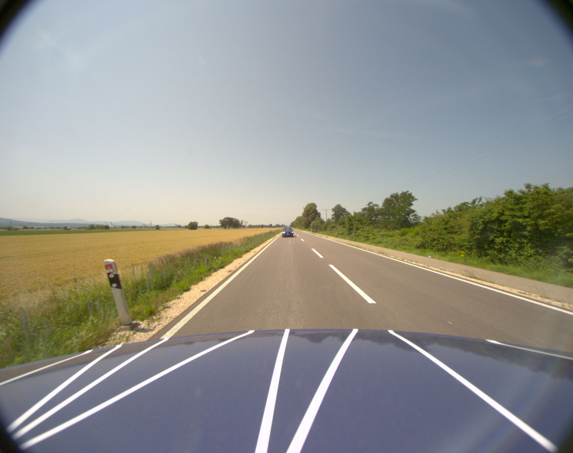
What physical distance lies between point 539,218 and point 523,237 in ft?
3.41

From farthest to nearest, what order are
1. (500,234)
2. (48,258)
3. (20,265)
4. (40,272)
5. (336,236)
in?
(336,236), (48,258), (20,265), (40,272), (500,234)

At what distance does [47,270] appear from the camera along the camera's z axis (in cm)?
1022

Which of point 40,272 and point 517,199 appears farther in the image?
point 40,272

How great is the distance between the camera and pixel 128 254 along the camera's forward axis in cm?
1610

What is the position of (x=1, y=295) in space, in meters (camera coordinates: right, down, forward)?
(-9.36, 2.19, 6.59)

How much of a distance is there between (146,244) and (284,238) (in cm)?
1746

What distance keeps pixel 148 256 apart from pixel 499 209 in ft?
67.5

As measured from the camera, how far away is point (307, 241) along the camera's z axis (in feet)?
71.4

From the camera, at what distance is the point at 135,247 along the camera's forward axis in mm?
21746

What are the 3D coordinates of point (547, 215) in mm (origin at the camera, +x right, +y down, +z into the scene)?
(8705, -432, 6738)

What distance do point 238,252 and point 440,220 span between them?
45.1ft

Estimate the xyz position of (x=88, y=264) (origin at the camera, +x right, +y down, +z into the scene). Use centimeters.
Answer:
(-1166, 210, 1178)

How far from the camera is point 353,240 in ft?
84.4

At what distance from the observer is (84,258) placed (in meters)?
14.8

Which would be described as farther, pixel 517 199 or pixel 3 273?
pixel 3 273

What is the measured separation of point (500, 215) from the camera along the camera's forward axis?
8848mm

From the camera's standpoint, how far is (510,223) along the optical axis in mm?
8689

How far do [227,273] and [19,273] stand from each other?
10726mm

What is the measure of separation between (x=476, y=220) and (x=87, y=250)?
29.7 m

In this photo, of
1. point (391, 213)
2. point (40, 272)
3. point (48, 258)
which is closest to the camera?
point (40, 272)

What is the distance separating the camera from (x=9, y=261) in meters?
13.7

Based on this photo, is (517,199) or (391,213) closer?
(517,199)
